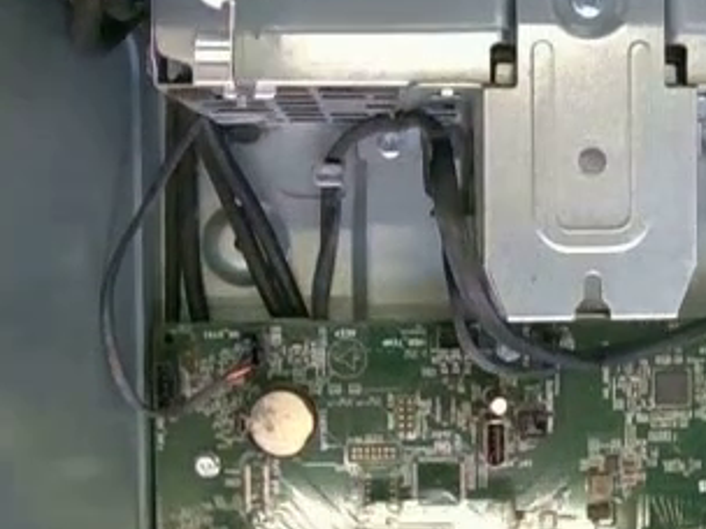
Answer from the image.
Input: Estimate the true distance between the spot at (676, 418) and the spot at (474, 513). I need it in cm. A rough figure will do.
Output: 7 cm
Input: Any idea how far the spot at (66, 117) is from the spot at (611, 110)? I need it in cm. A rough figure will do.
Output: 13 cm
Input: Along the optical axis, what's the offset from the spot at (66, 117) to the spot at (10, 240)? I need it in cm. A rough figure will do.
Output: -3 cm
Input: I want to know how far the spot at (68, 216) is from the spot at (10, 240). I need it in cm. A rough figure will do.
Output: 4 cm
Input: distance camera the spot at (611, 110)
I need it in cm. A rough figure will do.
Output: 20 cm
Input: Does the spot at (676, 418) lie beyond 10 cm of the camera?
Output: yes
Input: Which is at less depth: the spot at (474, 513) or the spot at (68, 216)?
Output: the spot at (68, 216)
